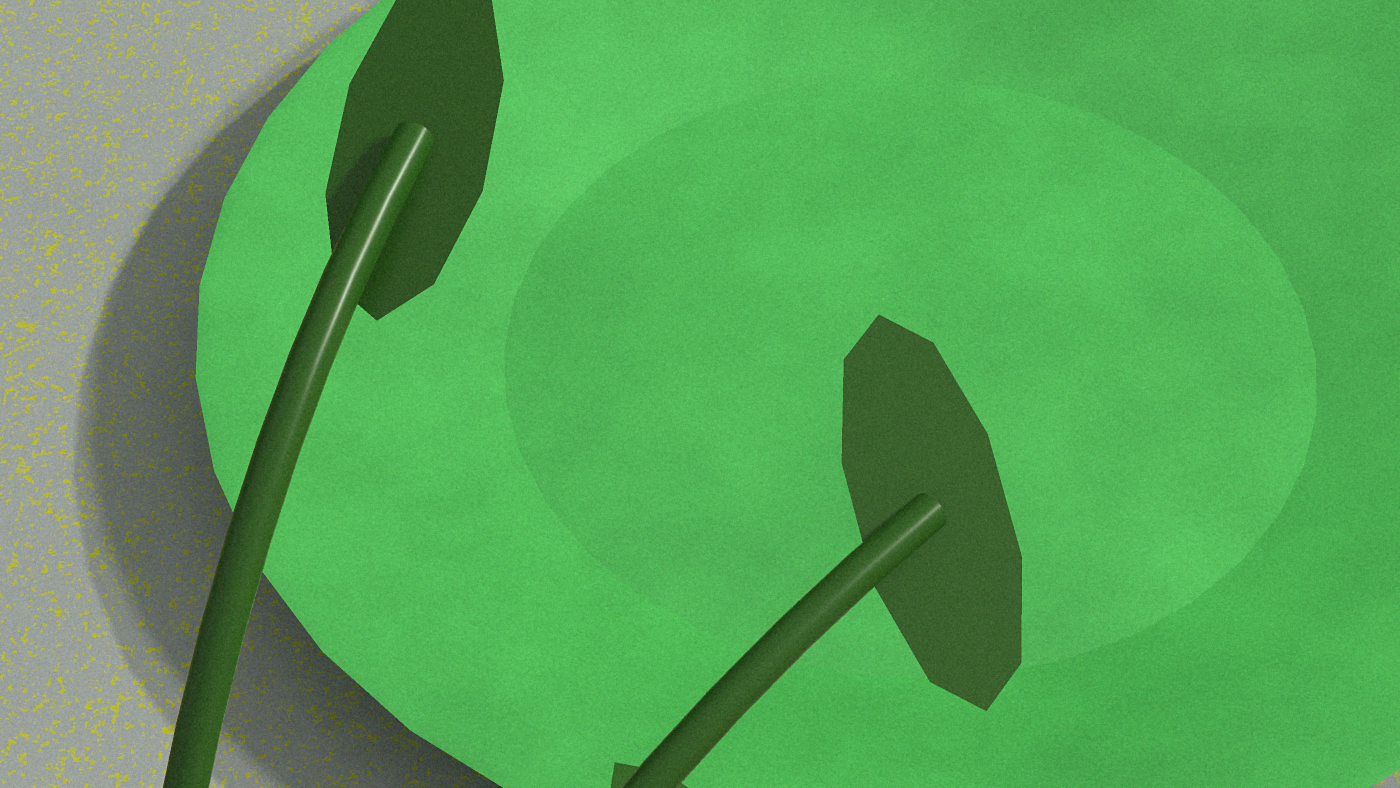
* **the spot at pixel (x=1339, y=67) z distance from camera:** 71.0cm
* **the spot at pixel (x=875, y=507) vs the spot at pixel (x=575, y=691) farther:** The spot at pixel (x=575, y=691)
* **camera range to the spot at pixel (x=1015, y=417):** 66.2cm
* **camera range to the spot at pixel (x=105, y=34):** 74.1cm
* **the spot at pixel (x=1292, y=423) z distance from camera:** 66.1cm
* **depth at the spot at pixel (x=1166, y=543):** 64.2cm
